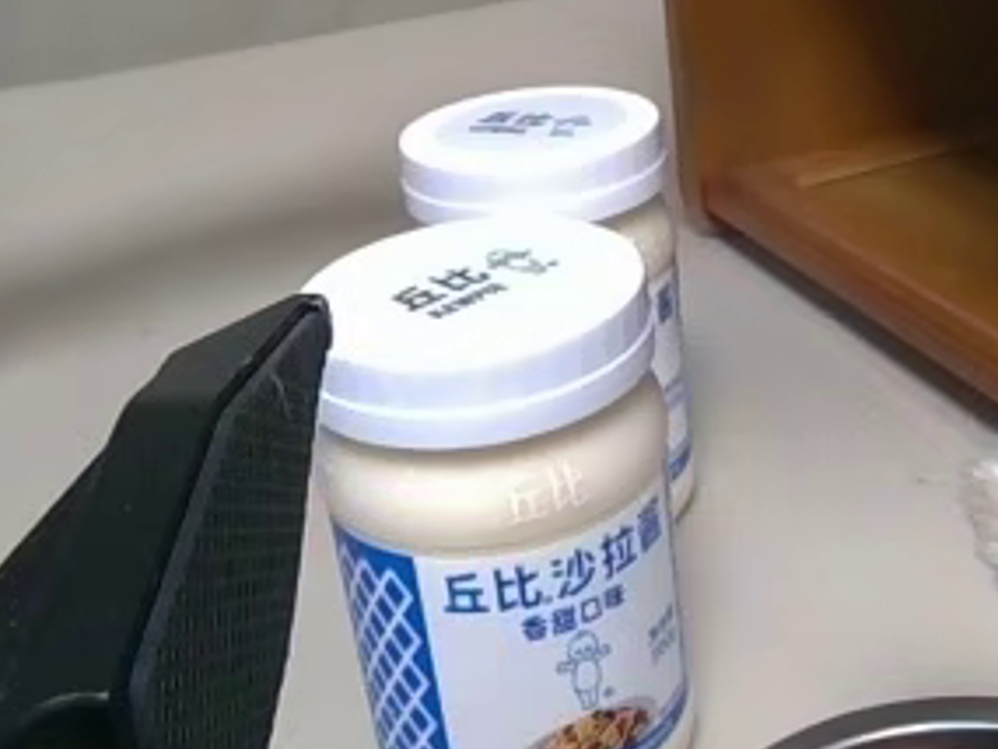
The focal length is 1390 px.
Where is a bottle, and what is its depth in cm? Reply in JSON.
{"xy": [491, 418], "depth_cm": 20.5}
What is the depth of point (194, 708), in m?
0.076
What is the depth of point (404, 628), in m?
0.220
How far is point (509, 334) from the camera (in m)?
0.209
